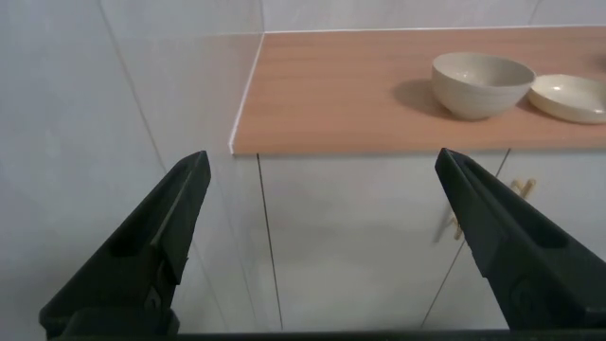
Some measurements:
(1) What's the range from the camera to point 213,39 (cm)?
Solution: 36.8 cm
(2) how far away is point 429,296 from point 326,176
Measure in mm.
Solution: 528 mm
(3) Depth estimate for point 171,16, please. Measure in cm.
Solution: 25.5 cm
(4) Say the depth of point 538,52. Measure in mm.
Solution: 774 mm
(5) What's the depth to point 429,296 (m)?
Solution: 0.790 m
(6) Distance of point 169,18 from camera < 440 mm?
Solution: yep
